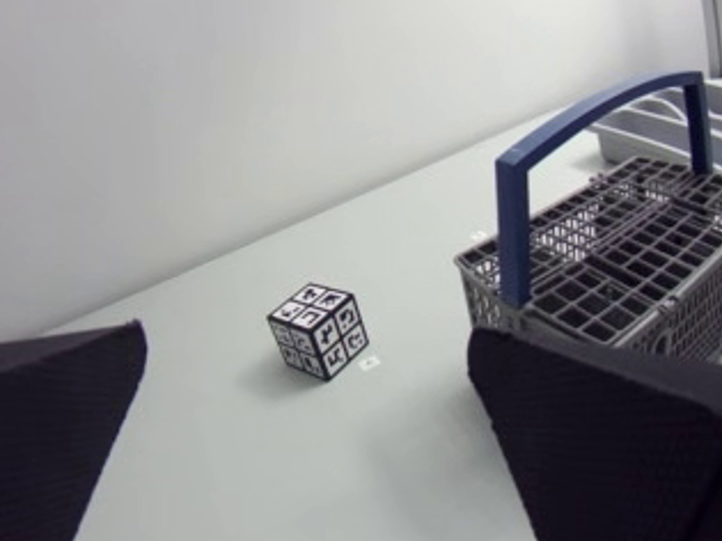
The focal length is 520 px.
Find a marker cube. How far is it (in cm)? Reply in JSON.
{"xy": [317, 331], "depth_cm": 44.0}
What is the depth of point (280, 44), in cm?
74.8
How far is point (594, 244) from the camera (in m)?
0.303
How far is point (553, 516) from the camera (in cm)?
6.8
